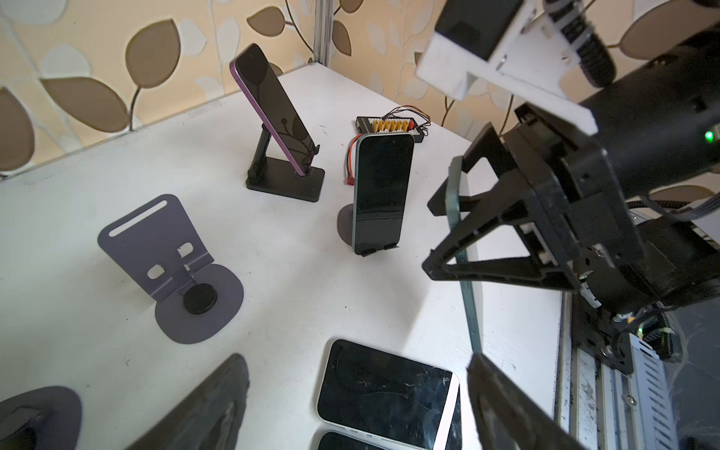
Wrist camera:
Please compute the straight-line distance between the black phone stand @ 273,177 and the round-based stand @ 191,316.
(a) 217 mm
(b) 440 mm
a
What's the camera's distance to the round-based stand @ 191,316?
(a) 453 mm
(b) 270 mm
b
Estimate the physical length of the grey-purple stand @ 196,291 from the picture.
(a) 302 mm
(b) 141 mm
b
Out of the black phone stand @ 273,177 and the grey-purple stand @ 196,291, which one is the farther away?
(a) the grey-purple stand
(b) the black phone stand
b
